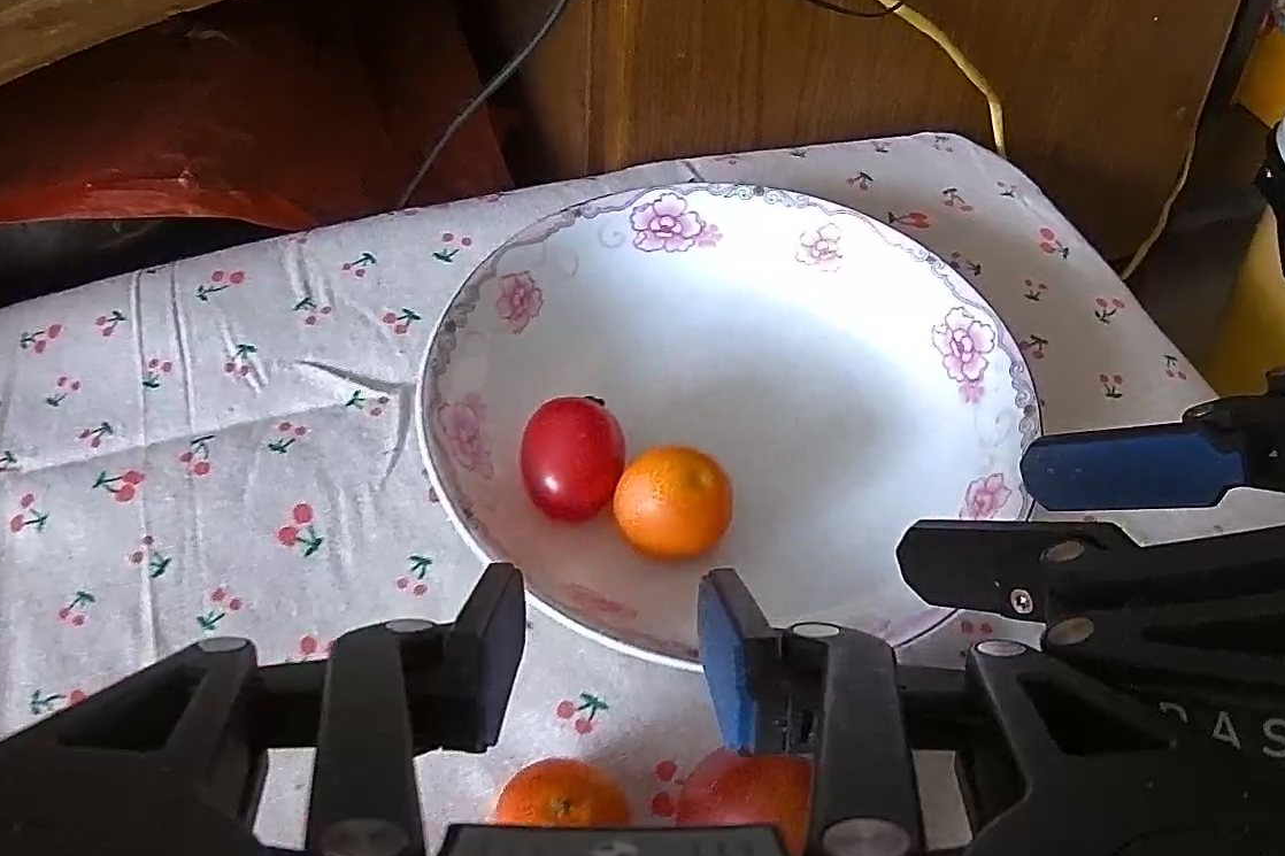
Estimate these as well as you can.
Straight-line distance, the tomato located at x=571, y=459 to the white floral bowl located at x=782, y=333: 10.3 centimeters.
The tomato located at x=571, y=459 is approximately 2.8 centimeters in width.
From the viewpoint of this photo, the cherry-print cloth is 23.6 centimeters away.
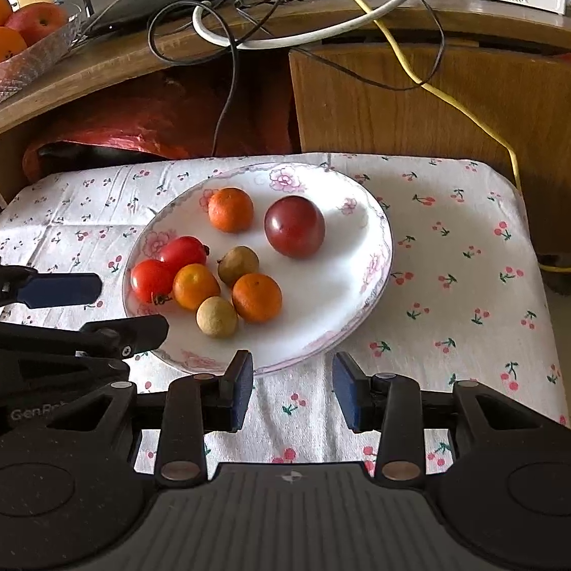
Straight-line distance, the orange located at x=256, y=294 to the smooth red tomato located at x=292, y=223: 5.4 centimeters.
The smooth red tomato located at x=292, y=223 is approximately 4.1 centimeters in width.
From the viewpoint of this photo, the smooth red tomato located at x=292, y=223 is 24.5 centimeters away.
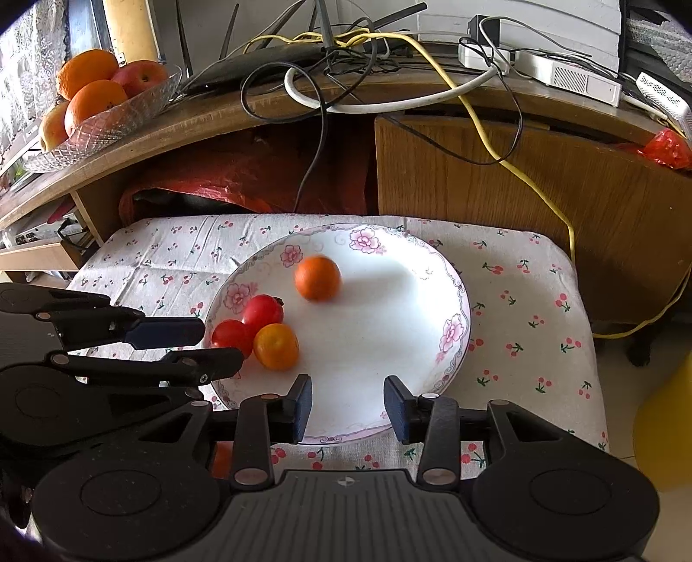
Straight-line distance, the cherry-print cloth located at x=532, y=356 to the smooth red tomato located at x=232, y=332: 20.5 centimeters.
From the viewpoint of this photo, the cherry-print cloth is 19.9 centimeters away.
